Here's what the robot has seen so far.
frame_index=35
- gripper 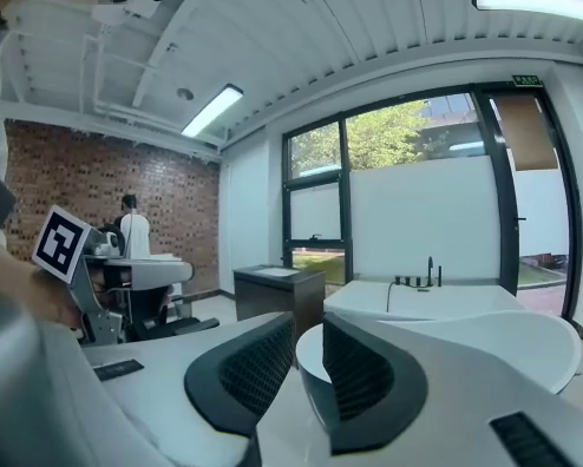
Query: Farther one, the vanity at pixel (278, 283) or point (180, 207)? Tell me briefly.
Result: I think point (180, 207).
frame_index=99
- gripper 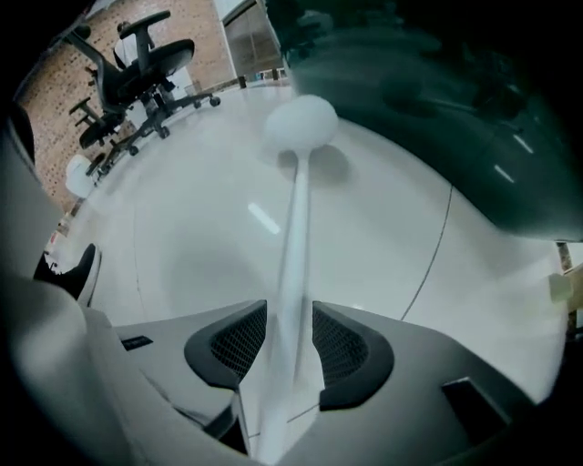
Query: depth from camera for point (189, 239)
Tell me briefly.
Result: It's about 41 centimeters away.
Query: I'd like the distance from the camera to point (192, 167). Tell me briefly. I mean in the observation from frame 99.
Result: Somewhere near 55 centimeters.
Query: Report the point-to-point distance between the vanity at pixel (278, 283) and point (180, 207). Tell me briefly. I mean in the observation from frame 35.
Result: Roughly 322 centimeters.
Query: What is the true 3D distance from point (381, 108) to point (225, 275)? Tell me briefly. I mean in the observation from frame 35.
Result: I get 481 centimeters.
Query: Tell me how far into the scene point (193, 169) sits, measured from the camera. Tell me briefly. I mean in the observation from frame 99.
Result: About 54 centimeters.
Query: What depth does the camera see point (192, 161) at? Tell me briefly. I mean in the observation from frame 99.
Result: 57 centimeters.
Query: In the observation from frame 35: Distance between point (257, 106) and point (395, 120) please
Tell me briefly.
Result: ~266 centimeters
